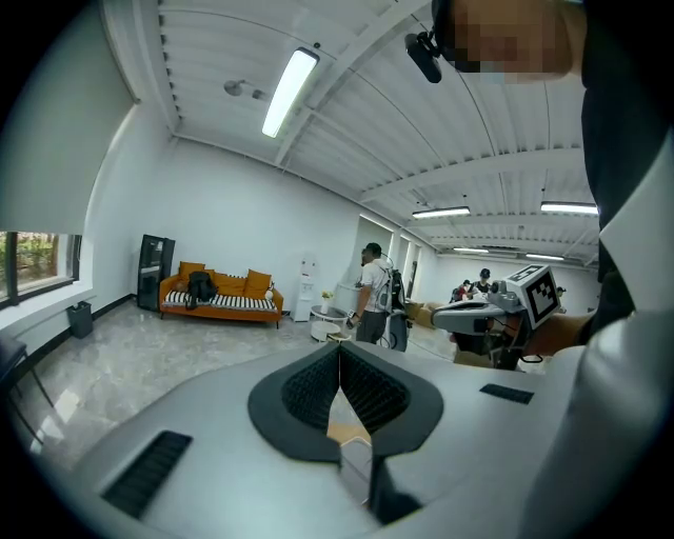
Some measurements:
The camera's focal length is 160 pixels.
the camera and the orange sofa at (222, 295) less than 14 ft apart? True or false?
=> true
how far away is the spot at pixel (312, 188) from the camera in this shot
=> 10.3 ft
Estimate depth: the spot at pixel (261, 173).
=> 8.3 ft
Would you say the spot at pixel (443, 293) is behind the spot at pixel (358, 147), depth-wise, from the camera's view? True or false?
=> true
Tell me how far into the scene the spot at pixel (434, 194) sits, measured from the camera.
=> 9.1 ft
